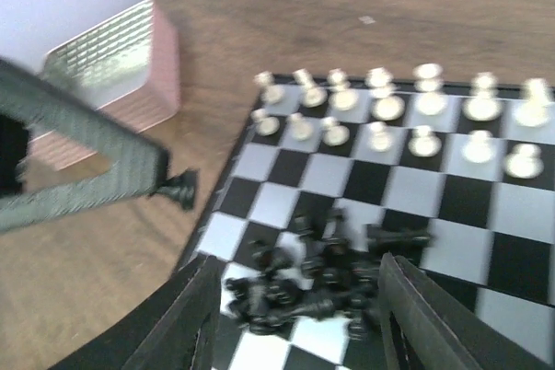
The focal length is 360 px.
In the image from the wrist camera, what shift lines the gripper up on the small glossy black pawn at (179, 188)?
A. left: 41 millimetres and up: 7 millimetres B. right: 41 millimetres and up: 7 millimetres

A

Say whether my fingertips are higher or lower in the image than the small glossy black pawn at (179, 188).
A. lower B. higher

A

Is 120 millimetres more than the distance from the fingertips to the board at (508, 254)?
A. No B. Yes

A

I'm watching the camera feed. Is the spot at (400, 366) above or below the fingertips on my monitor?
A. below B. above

A

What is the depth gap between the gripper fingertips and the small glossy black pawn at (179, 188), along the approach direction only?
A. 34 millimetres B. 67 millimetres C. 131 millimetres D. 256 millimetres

A

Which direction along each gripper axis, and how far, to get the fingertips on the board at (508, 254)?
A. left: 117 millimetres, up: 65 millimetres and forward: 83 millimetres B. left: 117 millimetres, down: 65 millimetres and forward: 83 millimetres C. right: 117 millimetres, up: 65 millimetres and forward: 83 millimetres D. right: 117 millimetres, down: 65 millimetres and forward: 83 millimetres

D

